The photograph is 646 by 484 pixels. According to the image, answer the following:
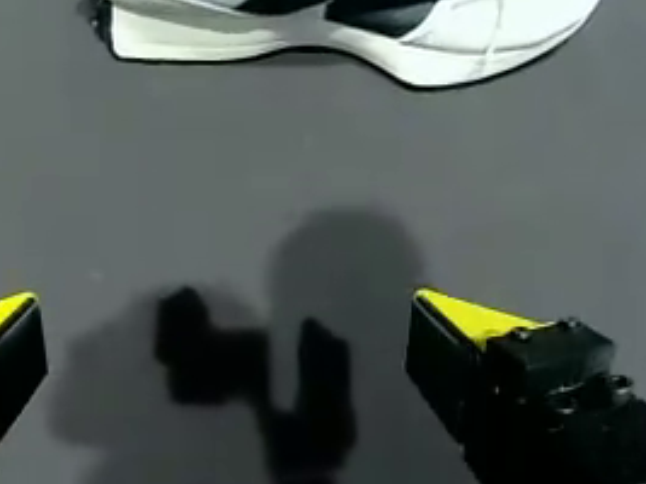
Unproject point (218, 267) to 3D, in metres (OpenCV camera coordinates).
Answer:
(-0.047, 0.012, 0.234)

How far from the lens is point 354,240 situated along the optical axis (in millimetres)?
244

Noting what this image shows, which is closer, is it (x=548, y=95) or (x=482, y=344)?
(x=482, y=344)

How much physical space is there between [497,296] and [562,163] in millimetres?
83

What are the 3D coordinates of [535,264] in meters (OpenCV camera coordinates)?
(0.111, 0.017, 0.254)

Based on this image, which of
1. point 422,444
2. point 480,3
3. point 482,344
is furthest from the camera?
point 422,444

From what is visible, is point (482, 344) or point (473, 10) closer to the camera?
point (482, 344)

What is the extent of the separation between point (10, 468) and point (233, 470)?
0.363 ft

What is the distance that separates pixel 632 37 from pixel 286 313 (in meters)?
0.284

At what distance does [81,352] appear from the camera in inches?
8.67

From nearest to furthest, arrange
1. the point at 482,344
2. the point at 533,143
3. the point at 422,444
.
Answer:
1. the point at 482,344
2. the point at 422,444
3. the point at 533,143

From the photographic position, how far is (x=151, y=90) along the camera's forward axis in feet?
0.789

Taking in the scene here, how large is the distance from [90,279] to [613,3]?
1.192ft

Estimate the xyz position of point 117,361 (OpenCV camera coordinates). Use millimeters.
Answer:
(-92, 59, 222)

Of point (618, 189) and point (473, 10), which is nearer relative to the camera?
point (473, 10)

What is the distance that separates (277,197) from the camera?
0.794 ft

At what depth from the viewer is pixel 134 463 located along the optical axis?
217 millimetres

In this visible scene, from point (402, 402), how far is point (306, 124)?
14.4cm

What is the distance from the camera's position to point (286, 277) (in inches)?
9.36

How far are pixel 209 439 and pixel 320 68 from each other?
0.625 ft

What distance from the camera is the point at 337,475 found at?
22.8 cm

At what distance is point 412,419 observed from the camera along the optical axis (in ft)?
0.774

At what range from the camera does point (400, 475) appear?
0.232 metres
